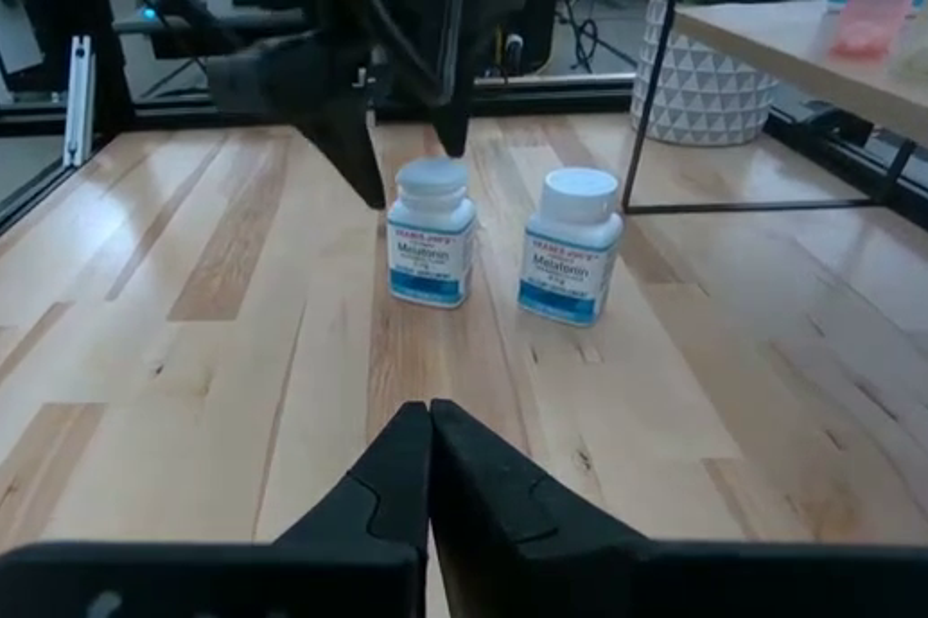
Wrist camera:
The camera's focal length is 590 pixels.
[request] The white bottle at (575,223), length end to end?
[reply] 3.4 in
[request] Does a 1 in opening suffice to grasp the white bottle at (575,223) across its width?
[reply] nope
